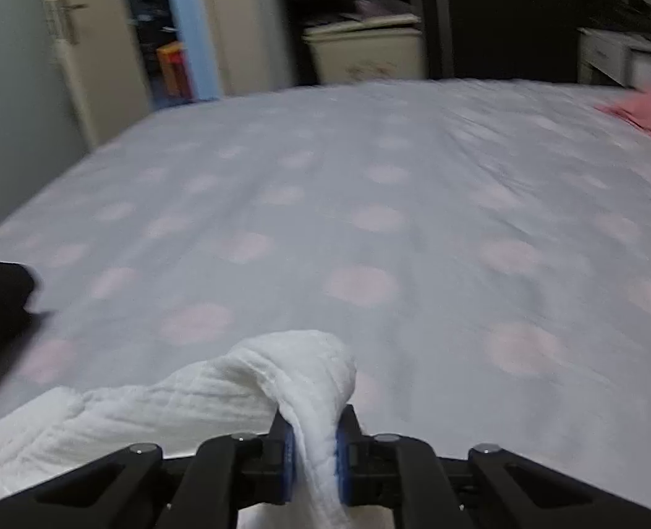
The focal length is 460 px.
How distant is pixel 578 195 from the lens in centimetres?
59.5

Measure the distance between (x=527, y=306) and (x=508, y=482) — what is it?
1.266 feet

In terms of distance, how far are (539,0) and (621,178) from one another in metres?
1.584

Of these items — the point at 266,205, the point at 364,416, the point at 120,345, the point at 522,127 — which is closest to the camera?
the point at 364,416

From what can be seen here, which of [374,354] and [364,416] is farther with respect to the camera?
[374,354]

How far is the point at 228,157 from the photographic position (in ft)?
2.898

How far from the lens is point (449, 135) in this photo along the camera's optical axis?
2.749ft

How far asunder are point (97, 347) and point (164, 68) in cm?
353.8

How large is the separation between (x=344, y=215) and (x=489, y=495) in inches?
21.86

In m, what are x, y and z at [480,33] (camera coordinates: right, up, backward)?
(0.704, 1.074, -1.867)

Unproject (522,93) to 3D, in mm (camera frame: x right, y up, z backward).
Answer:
(501, 449, -1065)

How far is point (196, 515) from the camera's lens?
0.062 metres

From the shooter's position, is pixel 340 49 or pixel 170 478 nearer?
pixel 170 478

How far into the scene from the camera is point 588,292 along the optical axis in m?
0.426

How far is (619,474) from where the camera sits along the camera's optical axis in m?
0.258

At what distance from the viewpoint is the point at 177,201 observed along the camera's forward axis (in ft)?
2.450

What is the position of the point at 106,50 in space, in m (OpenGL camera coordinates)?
(-1.037, 1.055, -1.897)

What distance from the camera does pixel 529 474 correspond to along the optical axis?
7.6 cm

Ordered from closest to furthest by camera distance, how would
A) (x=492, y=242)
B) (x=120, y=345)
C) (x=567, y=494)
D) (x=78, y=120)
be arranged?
(x=567, y=494) → (x=120, y=345) → (x=492, y=242) → (x=78, y=120)

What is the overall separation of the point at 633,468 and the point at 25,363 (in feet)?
1.972

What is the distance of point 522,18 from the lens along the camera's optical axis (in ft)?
5.787

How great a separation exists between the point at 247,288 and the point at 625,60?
4.743 ft

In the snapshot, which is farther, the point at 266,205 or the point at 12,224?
the point at 12,224
